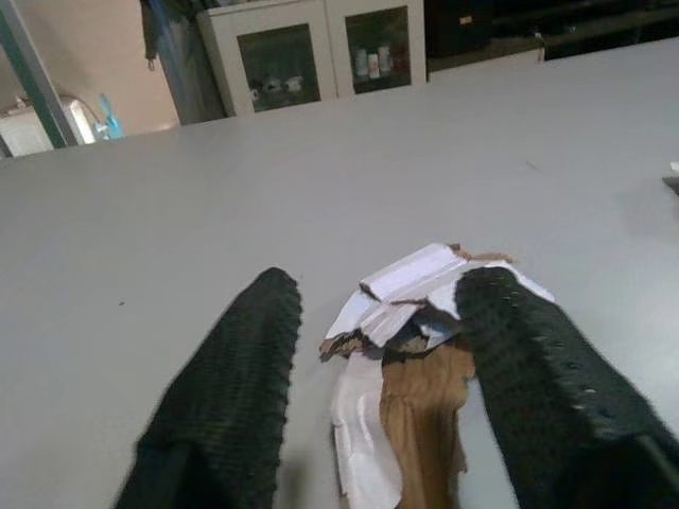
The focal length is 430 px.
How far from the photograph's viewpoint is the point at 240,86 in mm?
1247

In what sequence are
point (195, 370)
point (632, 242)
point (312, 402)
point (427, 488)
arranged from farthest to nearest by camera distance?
point (632, 242) > point (312, 402) > point (427, 488) > point (195, 370)

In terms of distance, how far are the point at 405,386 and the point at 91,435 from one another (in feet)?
0.451

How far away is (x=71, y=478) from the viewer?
6.65 inches

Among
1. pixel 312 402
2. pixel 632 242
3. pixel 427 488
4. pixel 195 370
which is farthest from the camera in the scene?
pixel 632 242

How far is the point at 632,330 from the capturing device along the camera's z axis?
7.64 inches

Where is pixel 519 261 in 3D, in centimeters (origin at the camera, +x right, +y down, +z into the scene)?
(10.3, 0.3, 25.3)

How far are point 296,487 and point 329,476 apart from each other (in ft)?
0.040

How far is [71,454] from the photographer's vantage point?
0.586 ft

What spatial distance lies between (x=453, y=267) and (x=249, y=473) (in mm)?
182

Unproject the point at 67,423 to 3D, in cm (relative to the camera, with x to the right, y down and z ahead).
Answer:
(-12.4, 7.5, 19.3)

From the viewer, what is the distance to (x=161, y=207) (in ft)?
1.341

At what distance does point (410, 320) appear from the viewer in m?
0.198

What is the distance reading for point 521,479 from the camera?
0.070 metres

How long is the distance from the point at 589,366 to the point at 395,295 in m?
0.149

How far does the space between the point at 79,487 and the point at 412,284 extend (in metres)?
0.165

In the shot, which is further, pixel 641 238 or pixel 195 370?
pixel 641 238

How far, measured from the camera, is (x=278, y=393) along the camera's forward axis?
0.243ft

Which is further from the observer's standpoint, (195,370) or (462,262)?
(462,262)

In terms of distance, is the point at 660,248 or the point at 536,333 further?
the point at 660,248

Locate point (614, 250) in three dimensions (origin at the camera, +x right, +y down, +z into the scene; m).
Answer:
(0.157, -0.003, 0.247)

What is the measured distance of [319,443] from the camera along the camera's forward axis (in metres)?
0.168

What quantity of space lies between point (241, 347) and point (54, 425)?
0.582 ft
